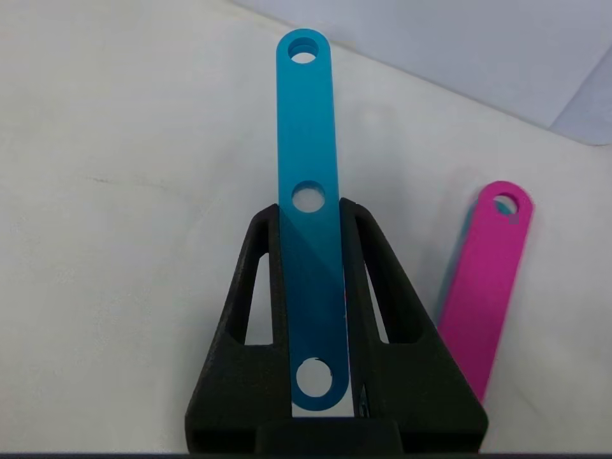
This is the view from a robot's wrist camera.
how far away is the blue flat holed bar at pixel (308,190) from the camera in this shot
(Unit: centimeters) 12.9cm
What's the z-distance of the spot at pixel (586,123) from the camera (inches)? 7.1in
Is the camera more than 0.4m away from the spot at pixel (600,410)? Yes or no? No
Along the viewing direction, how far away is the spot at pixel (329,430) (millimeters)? 67mm
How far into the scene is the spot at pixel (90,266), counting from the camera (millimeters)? 148mm
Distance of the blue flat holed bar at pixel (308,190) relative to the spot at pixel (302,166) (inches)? 0.3in
